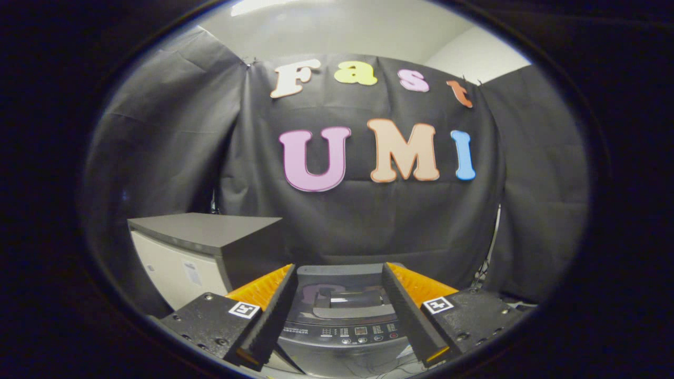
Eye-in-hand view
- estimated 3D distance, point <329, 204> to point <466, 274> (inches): 32.5
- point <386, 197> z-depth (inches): 23.6
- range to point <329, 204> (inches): 23.3
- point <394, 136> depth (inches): 23.3
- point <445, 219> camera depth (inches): 24.2
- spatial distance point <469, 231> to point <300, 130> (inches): 34.3
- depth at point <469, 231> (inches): 24.4
